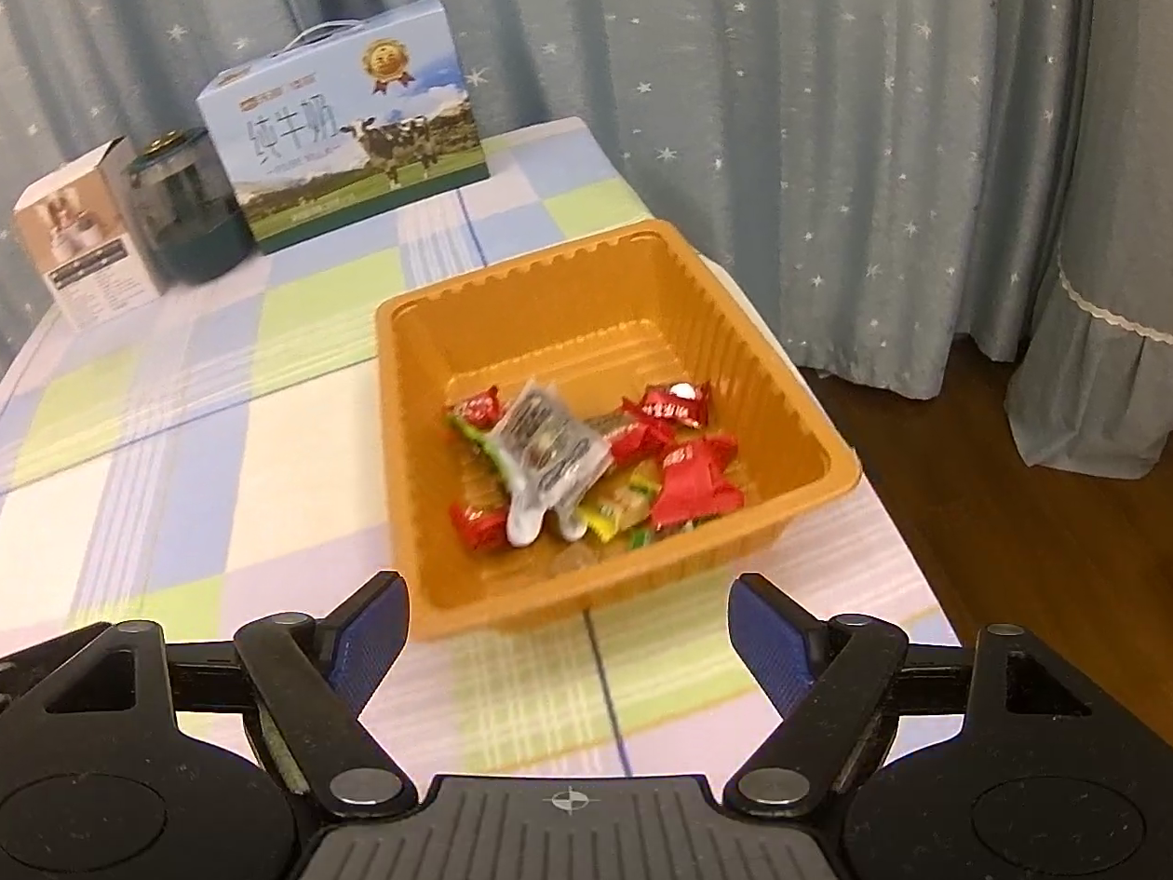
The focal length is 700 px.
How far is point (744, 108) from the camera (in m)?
0.99
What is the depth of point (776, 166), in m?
1.10
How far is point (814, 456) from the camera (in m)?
0.32
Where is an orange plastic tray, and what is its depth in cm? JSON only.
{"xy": [599, 318], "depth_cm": 49.8}
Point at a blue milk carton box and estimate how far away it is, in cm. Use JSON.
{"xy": [356, 121], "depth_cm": 65.6}
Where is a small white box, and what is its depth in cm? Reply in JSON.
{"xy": [71, 218], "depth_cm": 61.5}
